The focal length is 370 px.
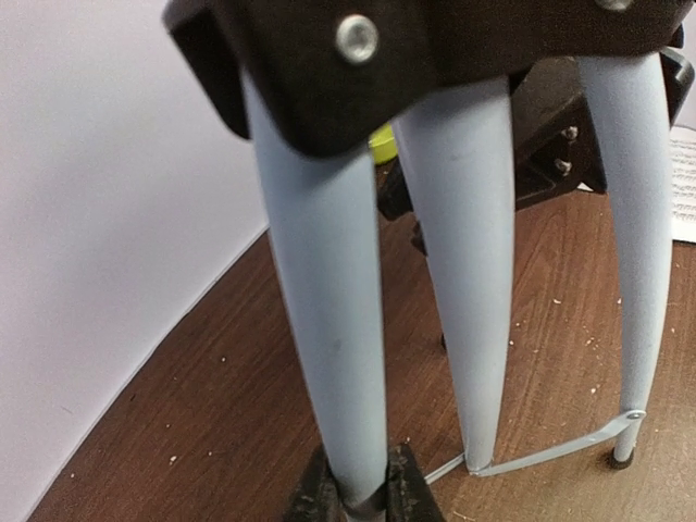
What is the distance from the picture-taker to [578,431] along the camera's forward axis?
0.24 m

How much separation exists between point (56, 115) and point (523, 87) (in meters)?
0.51

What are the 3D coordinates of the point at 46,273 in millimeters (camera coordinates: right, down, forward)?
(-407, 2, 361)

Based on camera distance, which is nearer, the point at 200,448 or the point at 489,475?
the point at 489,475

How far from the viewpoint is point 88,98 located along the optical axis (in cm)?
35.3

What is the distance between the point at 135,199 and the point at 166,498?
38.6cm

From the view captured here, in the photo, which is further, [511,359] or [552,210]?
[552,210]

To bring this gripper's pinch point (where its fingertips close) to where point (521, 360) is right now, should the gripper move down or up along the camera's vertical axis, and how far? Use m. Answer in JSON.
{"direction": "down", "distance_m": 0.027}

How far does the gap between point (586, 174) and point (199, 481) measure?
1.345 ft

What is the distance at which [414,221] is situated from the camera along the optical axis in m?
0.46

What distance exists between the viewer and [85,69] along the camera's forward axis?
1.103ft

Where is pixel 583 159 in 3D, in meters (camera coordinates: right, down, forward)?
(0.082, -0.041, 0.111)

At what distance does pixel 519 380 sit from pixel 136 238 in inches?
19.87

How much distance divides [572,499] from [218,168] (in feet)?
1.97

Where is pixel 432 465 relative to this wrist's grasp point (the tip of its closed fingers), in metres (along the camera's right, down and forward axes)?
(0.060, 0.106, 0.174)

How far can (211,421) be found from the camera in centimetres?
36.6

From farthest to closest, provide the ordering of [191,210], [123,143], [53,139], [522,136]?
[191,210]
[123,143]
[53,139]
[522,136]

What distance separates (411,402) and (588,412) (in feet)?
0.52

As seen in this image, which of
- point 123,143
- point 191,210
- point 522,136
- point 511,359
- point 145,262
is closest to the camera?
point 522,136

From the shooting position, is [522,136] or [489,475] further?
[489,475]

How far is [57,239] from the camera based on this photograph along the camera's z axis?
366mm

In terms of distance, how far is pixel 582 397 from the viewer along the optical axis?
10.15 inches

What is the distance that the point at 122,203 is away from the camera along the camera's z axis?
42.8 centimetres

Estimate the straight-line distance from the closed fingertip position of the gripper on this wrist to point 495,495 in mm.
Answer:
211

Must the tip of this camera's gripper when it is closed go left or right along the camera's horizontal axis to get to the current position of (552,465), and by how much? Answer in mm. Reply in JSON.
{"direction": "right", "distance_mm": 152}

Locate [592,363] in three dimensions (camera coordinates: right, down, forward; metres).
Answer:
(0.209, 0.082, 0.273)

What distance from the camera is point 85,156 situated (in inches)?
14.63
